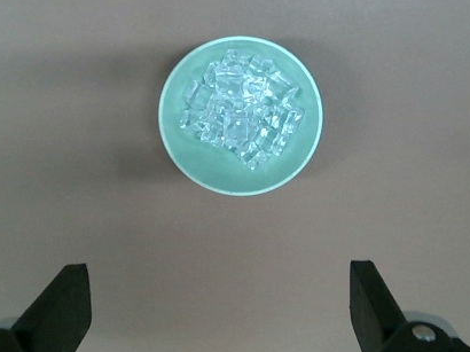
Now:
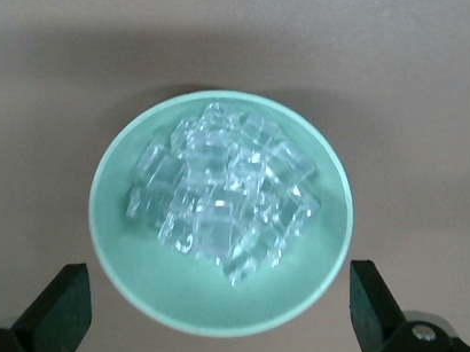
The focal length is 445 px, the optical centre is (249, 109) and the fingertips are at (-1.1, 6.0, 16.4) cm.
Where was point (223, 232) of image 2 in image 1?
[242, 132]
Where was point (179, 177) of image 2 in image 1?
[212, 98]
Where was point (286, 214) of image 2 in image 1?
[281, 119]
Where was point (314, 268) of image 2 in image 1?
[301, 153]
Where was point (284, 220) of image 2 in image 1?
[281, 123]
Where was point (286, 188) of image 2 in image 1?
[281, 102]
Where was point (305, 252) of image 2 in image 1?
[296, 145]
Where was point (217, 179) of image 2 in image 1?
[236, 97]
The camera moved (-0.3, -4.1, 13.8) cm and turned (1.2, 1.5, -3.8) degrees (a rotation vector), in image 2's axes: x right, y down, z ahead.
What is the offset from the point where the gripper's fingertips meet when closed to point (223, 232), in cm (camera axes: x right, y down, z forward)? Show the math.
Match in image 1: (242, 132)
Lens distortion: small
With the camera's turn undone = (242, 132) rotated by (-1.2, -1.5, 3.8) degrees = (229, 140)
Shift in y = 140 − 232 = -92 px
Pixels from centre = 140 − 109 = 31 px
Depth = (focal length × move down − pixels from centre × move ahead) ÷ shift = (445 × (-4.1) − 31 × 13.8) ÷ (-92) = (-1824.5 − 427.8) ÷ (-92) = -2252.3 ÷ (-92) = 24.5 cm
Right of the camera = (x − centre x) × depth ÷ focal length = (223 − 249) × 24.5 ÷ 445 = -1.4 cm
Down from the camera = (y − centre y) × depth ÷ focal length = (232 − 109) × 24.5 ÷ 445 = 6.8 cm
From the fingertips = (right, down, depth) − fingertips = (-1.4, 6.8, 24.5) − (-1.1, 6.0, 16.4) = (-0.3, 0.8, 8.1) cm
If I closed now, would that point be between the fingertips? no
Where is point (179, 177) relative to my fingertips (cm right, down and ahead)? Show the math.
Match in image 1: (212, 98)
Lens distortion: small
With the camera's turn undone = (212, 98) rotated by (-1.2, -1.5, 3.8) degrees = (201, 104)
Shift in y = 104 − 177 = -73 px
Pixels from centre = 104 − 109 = -5 px
Depth = (focal length × move down − pixels from centre × move ahead) ÷ shift = (445 × (-4.1) − (-5) × 13.8) ÷ (-73) = (-1824.5 − (-69)) ÷ (-73) = -1755.5 ÷ (-73) = 24.0 cm
Right of the camera = (x − centre x) × depth ÷ focal length = (179 − 249) × 24.0 ÷ 445 = -3.8 cm
Down from the camera = (y − centre y) × depth ÷ focal length = (177 − 109) × 24.0 ÷ 445 = 3.7 cm
From the fingertips = (right, down, depth) − fingertips = (-3.8, 3.7, 24.0) − (-1.1, 6.0, 16.4) = (-2.7, -2.3, 7.6) cm
If I closed now, would that point be between the fingertips? no
